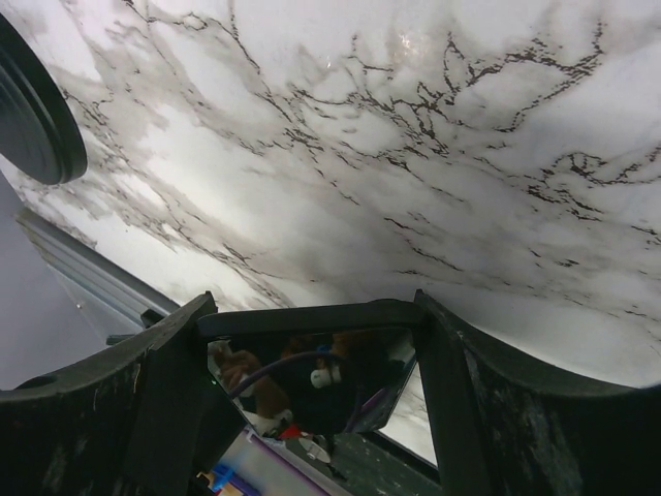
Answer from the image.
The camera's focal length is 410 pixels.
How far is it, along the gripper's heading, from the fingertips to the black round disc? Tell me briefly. About 4.0 inches.
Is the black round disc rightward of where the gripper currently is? Nope.
